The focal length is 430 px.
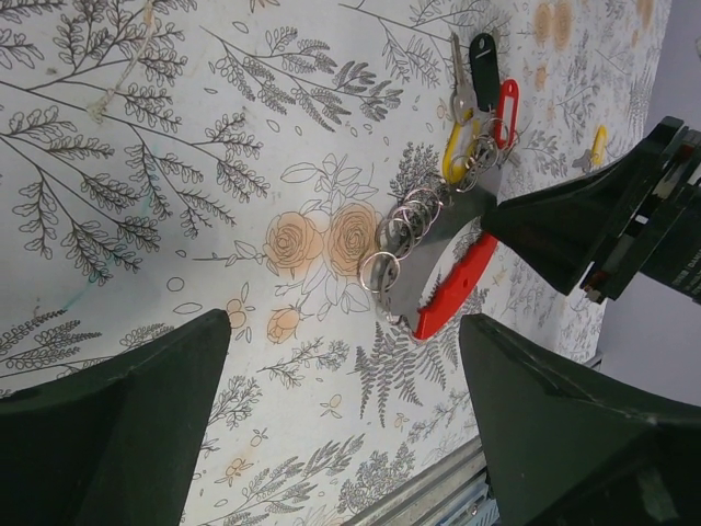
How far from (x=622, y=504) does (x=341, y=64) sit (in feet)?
0.621

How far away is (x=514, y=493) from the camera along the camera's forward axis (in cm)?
10.3

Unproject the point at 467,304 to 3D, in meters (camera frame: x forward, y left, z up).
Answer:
(0.329, -0.088, -0.027)

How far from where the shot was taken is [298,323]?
20.7 cm

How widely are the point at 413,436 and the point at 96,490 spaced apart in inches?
10.56

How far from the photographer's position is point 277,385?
0.206m

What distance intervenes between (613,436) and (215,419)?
160mm

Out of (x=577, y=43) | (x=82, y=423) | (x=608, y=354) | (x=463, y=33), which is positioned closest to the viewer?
(x=82, y=423)

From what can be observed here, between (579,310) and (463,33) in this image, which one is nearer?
(463,33)

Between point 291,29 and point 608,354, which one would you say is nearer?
point 291,29

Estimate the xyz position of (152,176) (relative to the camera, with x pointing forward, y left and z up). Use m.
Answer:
(0.145, 0.069, 0.031)

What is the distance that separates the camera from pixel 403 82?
0.227m

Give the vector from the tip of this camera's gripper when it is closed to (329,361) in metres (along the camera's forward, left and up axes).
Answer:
(0.079, 0.009, -0.031)

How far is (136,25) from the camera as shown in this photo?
13.3 centimetres

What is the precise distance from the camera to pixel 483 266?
32.3 centimetres

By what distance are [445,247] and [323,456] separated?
0.501 feet

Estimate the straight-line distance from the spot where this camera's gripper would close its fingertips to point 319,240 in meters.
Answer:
0.066

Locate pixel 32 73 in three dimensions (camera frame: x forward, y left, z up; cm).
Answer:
(11.7, 8.9, 5.4)

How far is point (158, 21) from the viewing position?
137 mm

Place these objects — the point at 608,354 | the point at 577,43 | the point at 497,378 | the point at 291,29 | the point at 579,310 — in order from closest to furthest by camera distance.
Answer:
1. the point at 497,378
2. the point at 291,29
3. the point at 577,43
4. the point at 579,310
5. the point at 608,354

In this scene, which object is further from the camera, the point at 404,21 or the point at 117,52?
the point at 404,21

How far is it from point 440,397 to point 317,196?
204 millimetres

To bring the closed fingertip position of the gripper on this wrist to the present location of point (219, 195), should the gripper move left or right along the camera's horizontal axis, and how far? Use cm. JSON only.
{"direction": "left", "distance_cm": 4.8}

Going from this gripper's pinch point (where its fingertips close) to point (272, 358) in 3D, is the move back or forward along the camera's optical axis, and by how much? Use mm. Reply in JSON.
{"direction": "forward", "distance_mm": 50}

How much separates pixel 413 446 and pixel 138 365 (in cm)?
26.4

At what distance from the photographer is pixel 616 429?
0.064m

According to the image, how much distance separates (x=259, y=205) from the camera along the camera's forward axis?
178 millimetres
